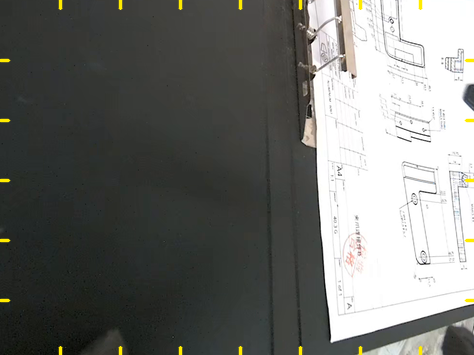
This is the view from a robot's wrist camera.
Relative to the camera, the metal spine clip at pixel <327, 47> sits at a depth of 21.4 centimetres.
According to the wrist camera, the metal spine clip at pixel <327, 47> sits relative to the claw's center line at 5.7 centimetres up.
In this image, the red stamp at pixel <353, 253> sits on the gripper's right.
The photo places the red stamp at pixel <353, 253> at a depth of 18.5 centimetres.
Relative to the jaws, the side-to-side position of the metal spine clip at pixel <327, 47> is 3.2 centimetres to the right.
